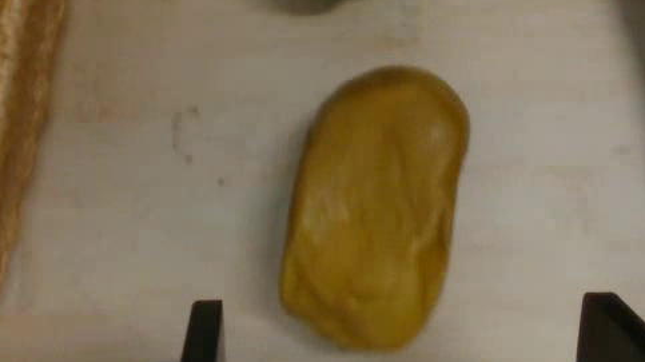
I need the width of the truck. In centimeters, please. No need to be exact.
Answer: I can't see the truck here.
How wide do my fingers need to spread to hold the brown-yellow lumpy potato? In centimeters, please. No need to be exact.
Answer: ~5 centimetres
